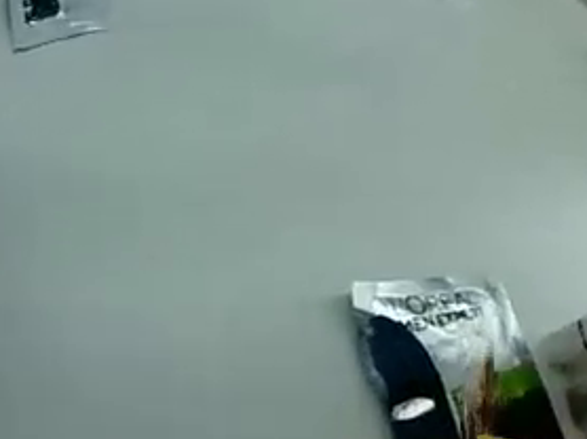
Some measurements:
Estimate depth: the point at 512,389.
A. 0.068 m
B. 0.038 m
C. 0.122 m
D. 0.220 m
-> D
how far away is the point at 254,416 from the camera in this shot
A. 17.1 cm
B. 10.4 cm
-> A
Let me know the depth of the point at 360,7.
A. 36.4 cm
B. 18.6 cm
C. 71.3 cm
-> A
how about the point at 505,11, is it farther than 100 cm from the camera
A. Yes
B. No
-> B
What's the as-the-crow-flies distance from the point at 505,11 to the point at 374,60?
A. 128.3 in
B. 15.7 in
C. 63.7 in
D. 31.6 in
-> B
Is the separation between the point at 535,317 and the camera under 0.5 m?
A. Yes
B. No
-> A
